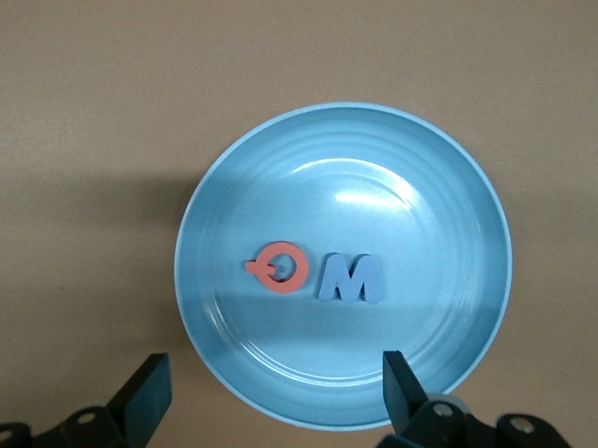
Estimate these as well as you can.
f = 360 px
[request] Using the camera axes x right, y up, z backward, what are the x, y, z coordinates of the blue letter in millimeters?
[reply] (40, -33, -227)
